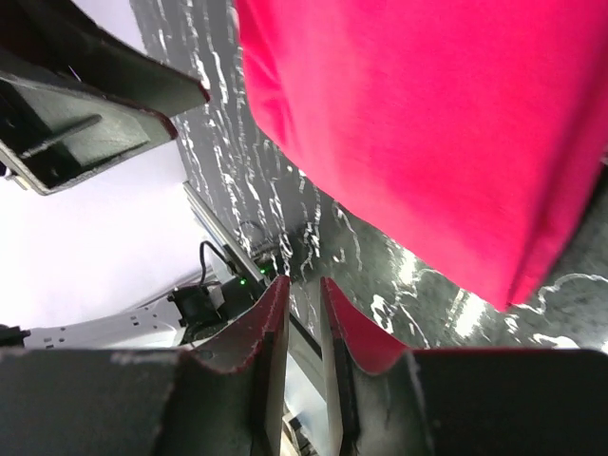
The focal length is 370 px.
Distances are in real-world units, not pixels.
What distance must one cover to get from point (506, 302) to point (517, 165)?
0.209 ft

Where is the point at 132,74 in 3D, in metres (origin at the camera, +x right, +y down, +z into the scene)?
(-0.102, -0.092, 0.214)

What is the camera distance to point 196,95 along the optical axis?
215 mm

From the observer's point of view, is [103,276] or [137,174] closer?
[137,174]

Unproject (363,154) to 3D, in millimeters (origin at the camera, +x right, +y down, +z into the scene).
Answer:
(30, -41, 198)

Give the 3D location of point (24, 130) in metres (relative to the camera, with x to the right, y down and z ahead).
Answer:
(-0.146, -0.052, 0.190)

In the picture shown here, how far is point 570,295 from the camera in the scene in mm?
157

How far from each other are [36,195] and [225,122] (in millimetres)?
462

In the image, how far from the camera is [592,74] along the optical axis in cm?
11.3

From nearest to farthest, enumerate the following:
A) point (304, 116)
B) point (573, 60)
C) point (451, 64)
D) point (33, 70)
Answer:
point (573, 60) → point (451, 64) → point (33, 70) → point (304, 116)

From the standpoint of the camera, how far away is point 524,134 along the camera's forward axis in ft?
0.43

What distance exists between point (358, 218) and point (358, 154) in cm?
8.0

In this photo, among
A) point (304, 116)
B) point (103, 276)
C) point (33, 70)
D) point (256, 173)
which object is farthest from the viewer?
point (103, 276)

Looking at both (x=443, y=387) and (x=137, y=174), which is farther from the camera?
(x=137, y=174)

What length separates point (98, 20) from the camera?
549 millimetres

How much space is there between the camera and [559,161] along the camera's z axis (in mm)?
127

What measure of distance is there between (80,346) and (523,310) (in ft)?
1.64

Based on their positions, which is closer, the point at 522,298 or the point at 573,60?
the point at 573,60

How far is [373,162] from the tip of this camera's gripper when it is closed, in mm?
80

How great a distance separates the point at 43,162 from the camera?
0.646 feet

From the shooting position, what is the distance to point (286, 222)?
0.40 m

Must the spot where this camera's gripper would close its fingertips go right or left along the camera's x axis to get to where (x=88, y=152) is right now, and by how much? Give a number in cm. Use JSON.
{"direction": "left", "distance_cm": 11.4}

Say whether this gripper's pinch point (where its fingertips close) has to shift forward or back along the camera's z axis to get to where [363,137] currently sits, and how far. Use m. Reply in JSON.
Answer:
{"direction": "forward", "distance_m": 0.045}

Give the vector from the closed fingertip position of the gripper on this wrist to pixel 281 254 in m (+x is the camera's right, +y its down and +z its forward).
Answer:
(-0.030, 0.008, 0.310)

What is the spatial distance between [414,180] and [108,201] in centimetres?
72.5

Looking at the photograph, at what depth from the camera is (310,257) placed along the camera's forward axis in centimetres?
38.5

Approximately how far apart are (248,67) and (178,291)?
17.24 inches
